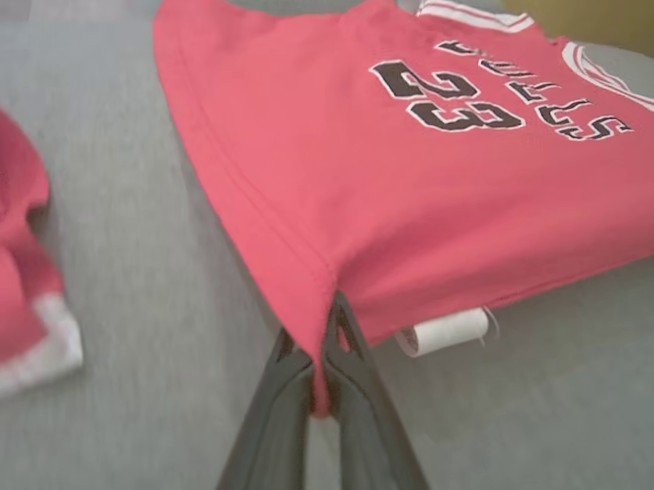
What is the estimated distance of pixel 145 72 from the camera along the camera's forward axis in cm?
23.4

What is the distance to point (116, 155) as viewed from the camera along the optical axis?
185mm

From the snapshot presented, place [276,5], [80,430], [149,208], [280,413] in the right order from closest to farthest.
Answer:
[280,413]
[80,430]
[149,208]
[276,5]

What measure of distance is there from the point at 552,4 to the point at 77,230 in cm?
77.1

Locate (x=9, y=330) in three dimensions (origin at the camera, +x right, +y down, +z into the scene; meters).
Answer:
(-0.095, 0.025, 0.108)

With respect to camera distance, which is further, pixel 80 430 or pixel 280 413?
pixel 80 430

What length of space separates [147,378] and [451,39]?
35.8cm

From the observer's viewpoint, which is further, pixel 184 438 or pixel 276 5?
pixel 276 5

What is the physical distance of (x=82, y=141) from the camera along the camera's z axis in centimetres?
18.7

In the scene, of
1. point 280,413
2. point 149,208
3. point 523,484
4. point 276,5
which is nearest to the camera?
point 280,413

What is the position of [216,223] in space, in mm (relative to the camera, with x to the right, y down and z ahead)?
(-50, -10, 171)

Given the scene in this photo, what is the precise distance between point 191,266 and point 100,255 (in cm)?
3.6

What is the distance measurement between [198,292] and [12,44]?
0.739 ft

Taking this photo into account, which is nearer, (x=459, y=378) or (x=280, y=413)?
(x=280, y=413)

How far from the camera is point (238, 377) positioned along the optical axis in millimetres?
134

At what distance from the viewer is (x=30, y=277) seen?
130 mm

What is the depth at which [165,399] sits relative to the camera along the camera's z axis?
0.125 m

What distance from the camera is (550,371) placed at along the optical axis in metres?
0.165

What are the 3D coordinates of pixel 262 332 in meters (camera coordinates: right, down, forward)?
(-0.025, 0.034, 0.146)

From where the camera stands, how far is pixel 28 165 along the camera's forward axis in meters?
0.161

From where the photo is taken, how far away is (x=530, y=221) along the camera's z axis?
16.9 cm

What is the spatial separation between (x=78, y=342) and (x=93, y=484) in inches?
1.80

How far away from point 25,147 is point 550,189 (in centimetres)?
24.0
